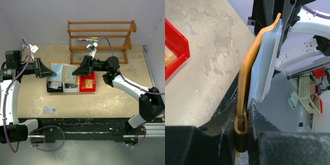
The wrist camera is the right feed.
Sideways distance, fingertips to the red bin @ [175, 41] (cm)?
22.6 centimeters to the left

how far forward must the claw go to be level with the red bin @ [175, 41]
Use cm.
29.9 centimeters

